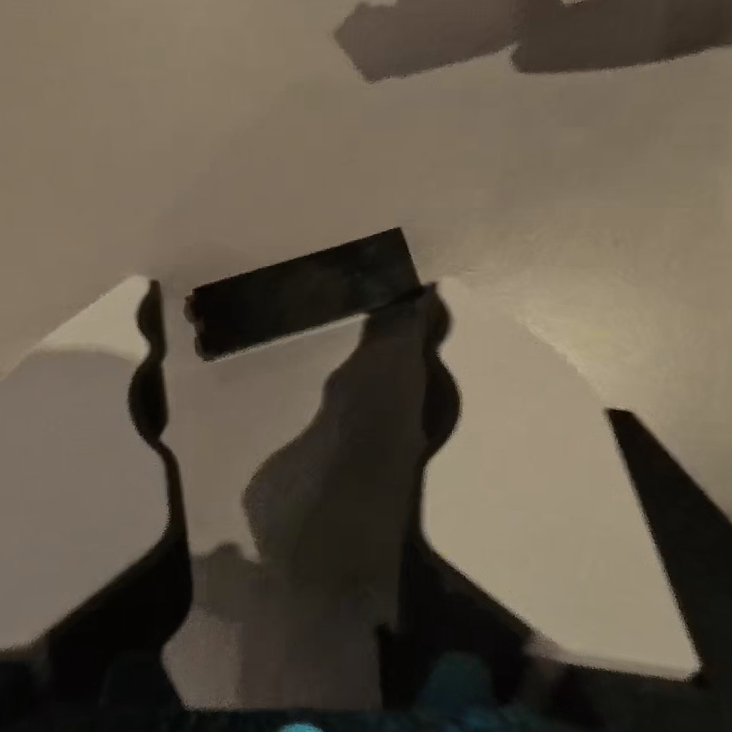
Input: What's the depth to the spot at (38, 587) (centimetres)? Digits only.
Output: 6.5
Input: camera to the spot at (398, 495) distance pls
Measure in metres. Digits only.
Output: 0.144
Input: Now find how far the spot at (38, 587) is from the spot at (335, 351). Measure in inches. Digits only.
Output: 3.5
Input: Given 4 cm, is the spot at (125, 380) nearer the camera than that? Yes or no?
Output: no
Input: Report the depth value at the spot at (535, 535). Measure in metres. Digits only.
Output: 0.078
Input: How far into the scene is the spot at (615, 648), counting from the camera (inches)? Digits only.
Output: 2.7
